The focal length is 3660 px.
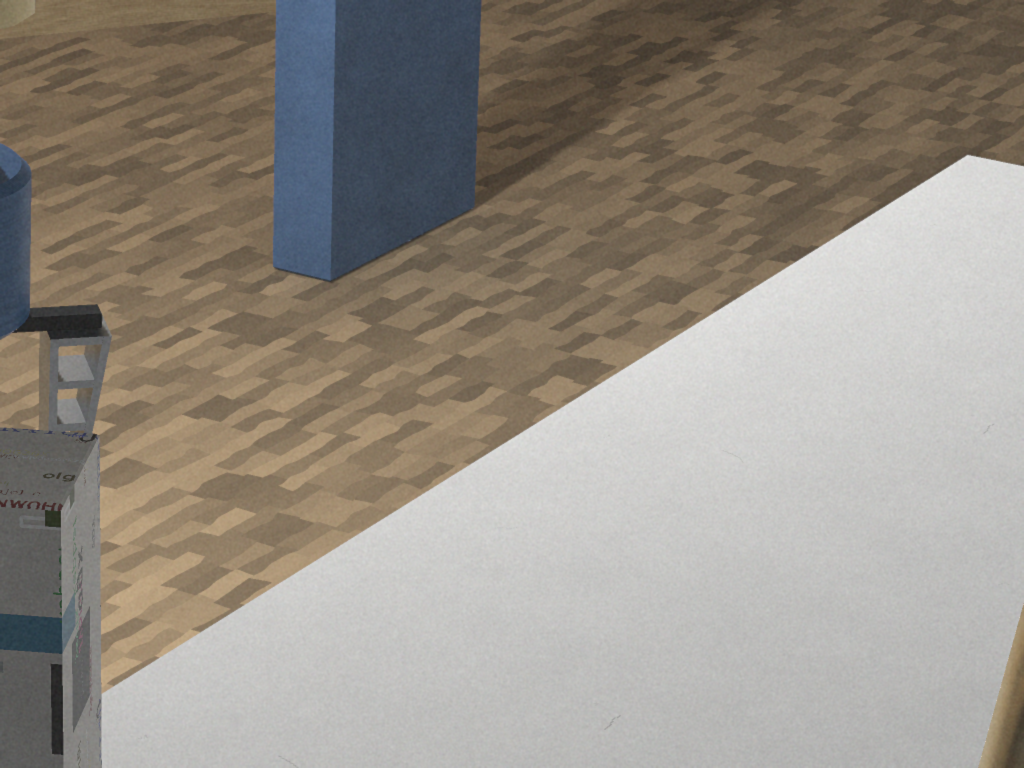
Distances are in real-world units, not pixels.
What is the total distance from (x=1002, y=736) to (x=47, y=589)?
0.262 metres

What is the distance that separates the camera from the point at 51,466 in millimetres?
1016

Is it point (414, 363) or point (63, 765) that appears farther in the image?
point (414, 363)

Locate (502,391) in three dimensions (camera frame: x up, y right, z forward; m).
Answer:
(-0.007, -0.009, 3.573)

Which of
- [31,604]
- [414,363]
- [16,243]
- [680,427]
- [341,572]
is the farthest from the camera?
[414,363]

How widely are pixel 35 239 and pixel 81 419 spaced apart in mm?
2577

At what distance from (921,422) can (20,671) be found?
909 millimetres

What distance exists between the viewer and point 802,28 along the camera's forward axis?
15.763ft

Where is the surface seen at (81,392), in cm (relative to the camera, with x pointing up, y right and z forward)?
(-0.3, -16.4, 139.5)

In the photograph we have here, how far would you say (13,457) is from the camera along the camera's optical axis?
3.350 ft

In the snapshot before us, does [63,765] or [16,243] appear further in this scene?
[16,243]

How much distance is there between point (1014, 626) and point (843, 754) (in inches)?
6.12

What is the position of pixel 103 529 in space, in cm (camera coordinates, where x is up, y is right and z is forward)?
(-12.9, -36.1, 323.4)

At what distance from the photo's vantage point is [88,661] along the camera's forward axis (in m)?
1.046

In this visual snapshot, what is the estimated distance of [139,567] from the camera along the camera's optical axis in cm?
316.2

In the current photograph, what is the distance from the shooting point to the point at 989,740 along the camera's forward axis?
3.240 feet

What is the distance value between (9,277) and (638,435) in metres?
0.548

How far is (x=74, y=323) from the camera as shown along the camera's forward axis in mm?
1372

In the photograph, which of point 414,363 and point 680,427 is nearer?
point 680,427

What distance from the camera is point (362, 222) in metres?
3.868

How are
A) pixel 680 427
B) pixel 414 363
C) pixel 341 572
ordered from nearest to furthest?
pixel 341 572, pixel 680 427, pixel 414 363

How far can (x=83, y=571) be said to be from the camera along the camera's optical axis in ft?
3.376

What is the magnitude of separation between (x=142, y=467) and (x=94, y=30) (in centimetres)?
142.8
